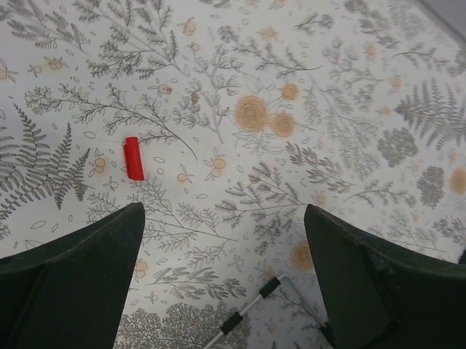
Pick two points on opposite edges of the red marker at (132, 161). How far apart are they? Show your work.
Physical span ≈ 3.9 cm
Edge pixels: (129, 138), (136, 179)
Span in the image = sqrt((136 - 129)^2 + (179 - 138)^2) = 42 px
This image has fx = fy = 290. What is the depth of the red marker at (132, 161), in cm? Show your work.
Distance = focal length * physical span / span in the image = 290 * 3.9 / 42 = 26.9 cm
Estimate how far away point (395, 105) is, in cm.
38.0
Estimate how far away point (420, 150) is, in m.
0.40
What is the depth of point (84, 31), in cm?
25.5
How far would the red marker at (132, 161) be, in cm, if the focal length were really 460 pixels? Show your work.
Distance = focal length * physical span / span in the image = 460 * 3.9 / 42 = 42.7 cm
